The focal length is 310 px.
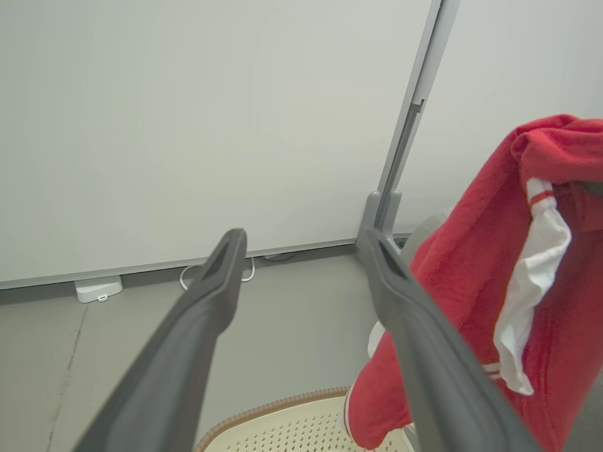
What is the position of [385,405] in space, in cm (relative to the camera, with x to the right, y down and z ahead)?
(6.2, 13.1, 22.3)

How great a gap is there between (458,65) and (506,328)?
79.0 centimetres

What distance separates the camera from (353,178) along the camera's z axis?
0.816 m

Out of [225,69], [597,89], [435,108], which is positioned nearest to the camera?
[225,69]

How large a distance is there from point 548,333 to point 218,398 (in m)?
0.548

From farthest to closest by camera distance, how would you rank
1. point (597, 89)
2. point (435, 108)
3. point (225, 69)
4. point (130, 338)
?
point (597, 89) > point (435, 108) > point (130, 338) > point (225, 69)

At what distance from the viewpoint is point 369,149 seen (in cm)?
78.5

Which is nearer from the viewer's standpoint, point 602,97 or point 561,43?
point 561,43

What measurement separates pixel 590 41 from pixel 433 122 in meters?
0.583

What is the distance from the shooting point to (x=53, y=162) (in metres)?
0.550

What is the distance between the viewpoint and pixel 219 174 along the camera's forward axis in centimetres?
67.5

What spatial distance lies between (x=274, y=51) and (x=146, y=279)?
0.621 meters

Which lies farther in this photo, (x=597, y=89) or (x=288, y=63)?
(x=597, y=89)

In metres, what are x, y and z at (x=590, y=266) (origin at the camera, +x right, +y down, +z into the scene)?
(0.159, 0.023, 0.158)

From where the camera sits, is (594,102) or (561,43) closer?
(561,43)

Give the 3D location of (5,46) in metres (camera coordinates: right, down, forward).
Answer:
(-0.444, -0.269, 0.441)

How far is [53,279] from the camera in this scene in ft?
2.179

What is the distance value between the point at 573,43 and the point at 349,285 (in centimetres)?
96.8

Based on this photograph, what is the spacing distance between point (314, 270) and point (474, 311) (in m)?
0.713

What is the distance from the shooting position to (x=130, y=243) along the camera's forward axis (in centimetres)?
68.7

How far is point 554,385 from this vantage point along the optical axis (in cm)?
18.5

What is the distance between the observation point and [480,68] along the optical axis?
760mm

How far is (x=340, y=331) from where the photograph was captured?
736 mm
